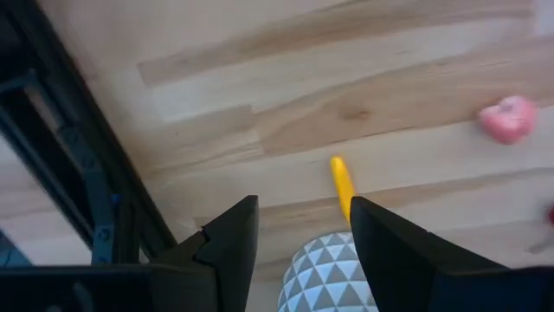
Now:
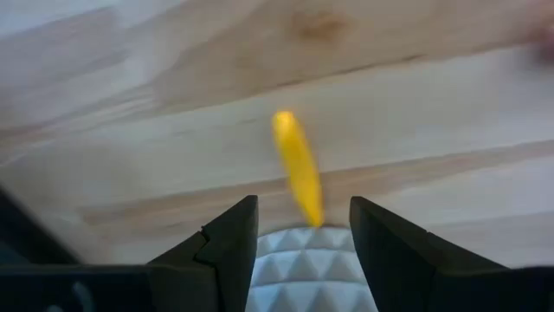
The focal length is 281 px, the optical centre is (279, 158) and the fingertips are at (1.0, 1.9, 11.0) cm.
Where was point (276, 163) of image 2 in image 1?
[331, 187]
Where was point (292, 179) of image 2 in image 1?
[340, 198]
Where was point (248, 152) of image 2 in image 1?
[314, 180]
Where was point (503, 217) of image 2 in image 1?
[482, 226]
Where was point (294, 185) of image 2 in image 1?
[341, 201]
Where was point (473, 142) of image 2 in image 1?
[451, 174]
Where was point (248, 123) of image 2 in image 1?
[312, 163]
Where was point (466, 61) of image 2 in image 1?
[439, 129]
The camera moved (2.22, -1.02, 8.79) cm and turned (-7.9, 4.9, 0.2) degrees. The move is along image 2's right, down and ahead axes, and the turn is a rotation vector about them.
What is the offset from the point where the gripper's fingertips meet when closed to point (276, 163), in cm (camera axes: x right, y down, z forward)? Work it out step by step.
In image 1: (331, 187)
Lens distortion: small
Corrected for the turn = (331, 187) rotated by (7.9, -4.9, -0.2) degrees = (306, 148)
Shift in x = 306 - 276 = 30 px
Pixels from centre = 306 - 279 = 27 px
Depth = (focal length * move right - pixels from centre * move ahead) / shift = (281 * 2.22 - 27 * 8.79) / 30 = (623.82 - 237.33) / 30 = 386.49 / 30 = 12.9 cm
Right of the camera = (x - centre x) * depth / focal length = (276 - 279) * 12.9 / 281 = -0.1 cm
Down from the camera = (y - centre y) * depth / focal length = (163 - 158) * 12.9 / 281 = 0.2 cm
Offset = (right, down, depth) - fingertips = (-0.1, 0.2, 12.9) - (1.0, 1.9, 11.0) = (-1.1, -1.7, 1.9) cm
Between the fingers? no
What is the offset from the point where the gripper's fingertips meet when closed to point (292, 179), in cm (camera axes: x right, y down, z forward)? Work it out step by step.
In image 1: (340, 198)
Lens distortion: small
Corrected for the turn = (340, 198) rotated by (7.9, -4.9, -0.2) degrees = (315, 159)
Shift in x = 315 - 292 = 23 px
Pixels from centre = 315 - 279 = 36 px
Depth = (focal length * move right - pixels from centre * move ahead) / shift = (281 * 2.22 - 36 * 8.79) / 23 = (623.82 - 316.44) / 23 = 307.38 / 23 = 13.4 cm
Right of the camera = (x - centre x) * depth / focal length = (292 - 279) * 13.4 / 281 = 0.6 cm
Down from the camera = (y - centre y) * depth / focal length = (179 - 158) * 13.4 / 281 = 1.0 cm
Offset = (right, down, depth) - fingertips = (0.6, 1.0, 13.4) - (1.0, 1.9, 11.0) = (-0.4, -0.9, 2.4) cm
Between the fingers? no
